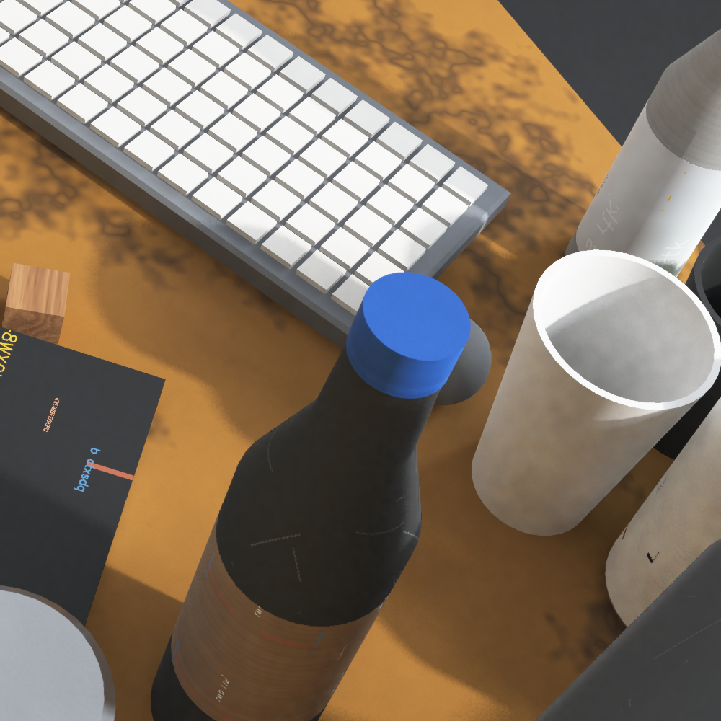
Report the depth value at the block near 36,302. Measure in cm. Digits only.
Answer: 70.1
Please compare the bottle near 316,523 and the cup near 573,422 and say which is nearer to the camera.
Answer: bottle
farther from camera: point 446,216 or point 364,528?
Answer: point 446,216
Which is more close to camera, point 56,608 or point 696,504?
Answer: point 56,608
